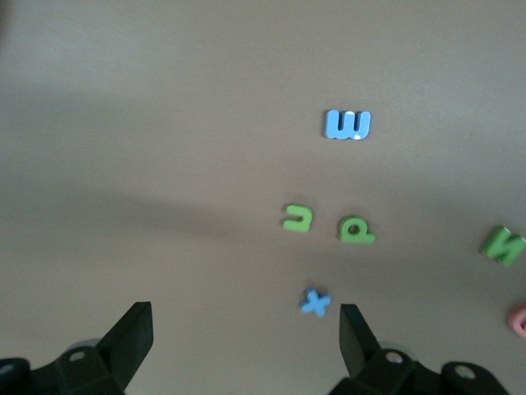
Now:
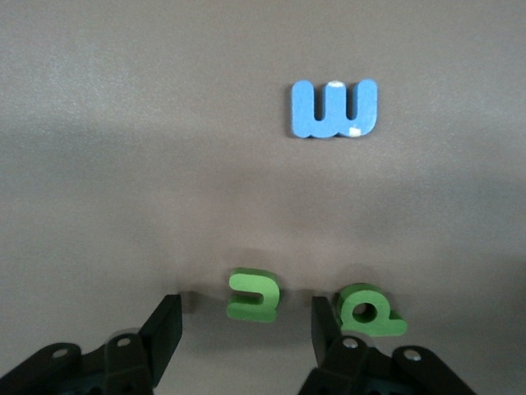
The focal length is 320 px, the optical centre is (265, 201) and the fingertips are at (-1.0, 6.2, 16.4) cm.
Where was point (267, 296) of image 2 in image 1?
[305, 217]
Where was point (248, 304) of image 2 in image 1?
[295, 221]
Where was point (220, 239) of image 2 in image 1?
[283, 187]
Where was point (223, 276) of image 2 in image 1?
[282, 206]
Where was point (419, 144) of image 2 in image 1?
[389, 145]
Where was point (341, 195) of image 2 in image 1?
[347, 169]
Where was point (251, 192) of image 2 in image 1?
[300, 164]
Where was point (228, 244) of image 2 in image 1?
[286, 191]
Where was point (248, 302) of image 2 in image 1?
[295, 220]
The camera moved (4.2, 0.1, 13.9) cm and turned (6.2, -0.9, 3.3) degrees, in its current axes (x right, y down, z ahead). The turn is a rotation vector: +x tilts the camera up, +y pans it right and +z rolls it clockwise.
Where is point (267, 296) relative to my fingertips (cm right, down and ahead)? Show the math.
Same point in image 1: (305, 217)
Lens distortion: small
With the camera's turn undone = (305, 217) rotated by (-6.2, 0.9, -3.3) degrees = (312, 250)
Shift in y = 250 − 296 = -46 px
Pixels from centre = 250 − 201 = 49 px
Depth = (focal length × move down − pixels from centre × move ahead) / shift = (320 × 0.1 − 49 × 13.9) / (-46) = (32 − 681.1) / (-46) = -649.1 / (-46) = 14.1 cm
Right of the camera = (x − centre x) × depth / focal length = (267 − 265) × 14.1 / 320 = 0.1 cm
Down from the camera = (y − centre y) × depth / focal length = (296 − 201) × 14.1 / 320 = 4.2 cm
Offset = (right, down, depth) − fingertips = (0.1, 4.2, 14.1) − (-1.0, 6.2, 16.4) = (1.1, -2.0, -2.3) cm
Between the fingers? no
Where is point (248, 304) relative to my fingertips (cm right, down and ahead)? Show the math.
Same point in image 1: (295, 221)
Lens distortion: small
With the camera's turn undone = (295, 221) rotated by (-6.2, 0.9, -3.3) degrees = (303, 254)
Shift in x = 303 − 248 = 55 px
Pixels from centre = 303 − 265 = 38 px
Depth = (focal length × move right − pixels from centre × move ahead) / shift = (320 × 4.2 − 38 × 13.9) / 55 = (1344 − 528.2) / 55 = 815.8 / 55 = 14.8 cm
Right of the camera = (x − centre x) × depth / focal length = (248 − 265) × 14.8 / 320 = -0.8 cm
Down from the camera = (y − centre y) × depth / focal length = (304 − 201) × 14.8 / 320 = 4.8 cm
Offset = (right, down, depth) − fingertips = (-0.8, 4.8, 14.8) − (-1.0, 6.2, 16.4) = (0.2, -1.4, -1.6) cm
Between the fingers? maybe
